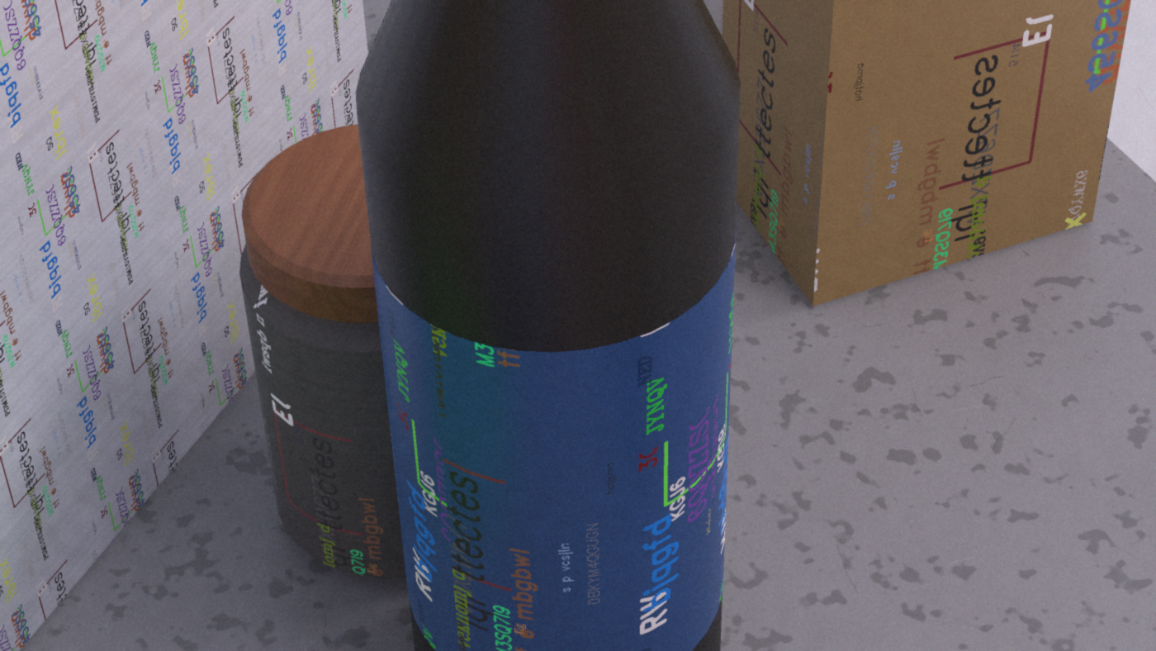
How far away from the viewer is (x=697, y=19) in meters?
0.434

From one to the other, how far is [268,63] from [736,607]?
0.628ft

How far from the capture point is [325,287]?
532 millimetres

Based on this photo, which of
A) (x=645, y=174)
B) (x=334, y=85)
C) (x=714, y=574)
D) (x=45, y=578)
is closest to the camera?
(x=645, y=174)

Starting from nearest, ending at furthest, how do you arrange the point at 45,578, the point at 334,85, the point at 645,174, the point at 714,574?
the point at 645,174, the point at 714,574, the point at 45,578, the point at 334,85

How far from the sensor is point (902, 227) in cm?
67.0

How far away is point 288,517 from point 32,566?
6.7cm

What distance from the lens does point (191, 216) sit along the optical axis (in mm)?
603

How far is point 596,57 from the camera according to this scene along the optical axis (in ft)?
1.364

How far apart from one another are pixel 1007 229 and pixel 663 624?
22.6 cm

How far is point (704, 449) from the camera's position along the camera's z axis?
0.491 m

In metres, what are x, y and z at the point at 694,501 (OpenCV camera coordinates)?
(0.025, 0.038, 0.498)

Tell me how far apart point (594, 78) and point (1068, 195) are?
1.015 ft

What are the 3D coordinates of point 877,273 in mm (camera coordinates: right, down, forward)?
(89, -16, 679)

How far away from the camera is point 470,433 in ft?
1.541

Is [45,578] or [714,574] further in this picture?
[45,578]

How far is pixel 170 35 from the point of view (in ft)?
1.861

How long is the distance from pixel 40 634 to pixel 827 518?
21.0cm

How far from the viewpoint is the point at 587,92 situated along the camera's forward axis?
0.417m

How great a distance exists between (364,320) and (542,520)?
82 mm

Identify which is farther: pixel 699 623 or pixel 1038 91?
pixel 1038 91

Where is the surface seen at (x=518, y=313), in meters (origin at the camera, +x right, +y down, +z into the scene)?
(-0.011, -0.002, 0.442)
